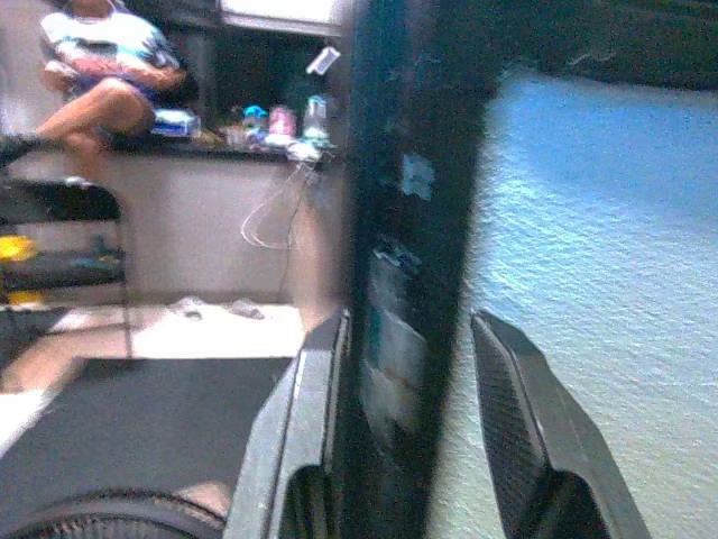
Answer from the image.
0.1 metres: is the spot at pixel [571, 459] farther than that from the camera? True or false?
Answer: False
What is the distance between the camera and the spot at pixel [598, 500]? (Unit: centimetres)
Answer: About 6 centimetres
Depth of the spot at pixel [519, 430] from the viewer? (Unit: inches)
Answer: About 3 inches
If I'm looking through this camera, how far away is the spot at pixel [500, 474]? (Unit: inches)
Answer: About 3 inches
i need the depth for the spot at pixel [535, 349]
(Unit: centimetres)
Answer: About 9 centimetres
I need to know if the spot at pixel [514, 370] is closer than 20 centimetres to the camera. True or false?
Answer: True
